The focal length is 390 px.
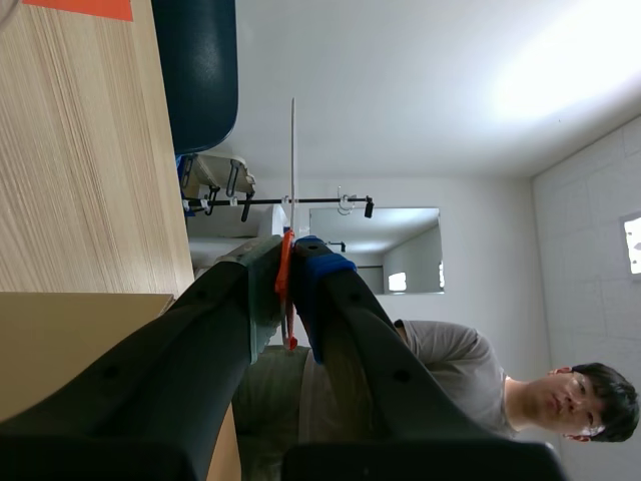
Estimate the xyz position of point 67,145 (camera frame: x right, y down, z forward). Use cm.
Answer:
(-19.1, -6.8, 28.5)

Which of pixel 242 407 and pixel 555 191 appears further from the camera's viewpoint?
pixel 555 191

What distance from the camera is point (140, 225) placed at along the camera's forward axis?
0.410 meters

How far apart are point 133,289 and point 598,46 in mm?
1577

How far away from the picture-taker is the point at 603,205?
6.293ft

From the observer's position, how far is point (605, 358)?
1.921 meters

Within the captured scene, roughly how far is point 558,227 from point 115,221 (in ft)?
8.054

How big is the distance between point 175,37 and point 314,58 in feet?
3.063

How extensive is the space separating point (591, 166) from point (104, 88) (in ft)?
7.515

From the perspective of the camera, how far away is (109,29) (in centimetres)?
34.7

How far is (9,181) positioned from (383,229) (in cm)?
254.5

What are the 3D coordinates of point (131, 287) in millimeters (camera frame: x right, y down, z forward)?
(-194, 49, 387)

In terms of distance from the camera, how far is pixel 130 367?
6.2 centimetres

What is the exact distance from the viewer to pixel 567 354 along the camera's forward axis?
219.3cm

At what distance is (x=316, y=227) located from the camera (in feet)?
8.809

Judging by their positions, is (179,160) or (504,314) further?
(504,314)

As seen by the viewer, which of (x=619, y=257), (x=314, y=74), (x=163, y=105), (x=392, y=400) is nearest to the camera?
(x=392, y=400)

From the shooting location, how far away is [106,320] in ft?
0.621

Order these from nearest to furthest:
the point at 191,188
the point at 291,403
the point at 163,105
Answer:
the point at 163,105
the point at 291,403
the point at 191,188

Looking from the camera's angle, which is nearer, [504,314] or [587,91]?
[587,91]

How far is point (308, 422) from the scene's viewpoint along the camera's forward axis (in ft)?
3.448

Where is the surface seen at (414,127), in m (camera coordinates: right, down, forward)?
(0.415, -0.522, 1.851)

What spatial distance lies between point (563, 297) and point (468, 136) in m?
1.101
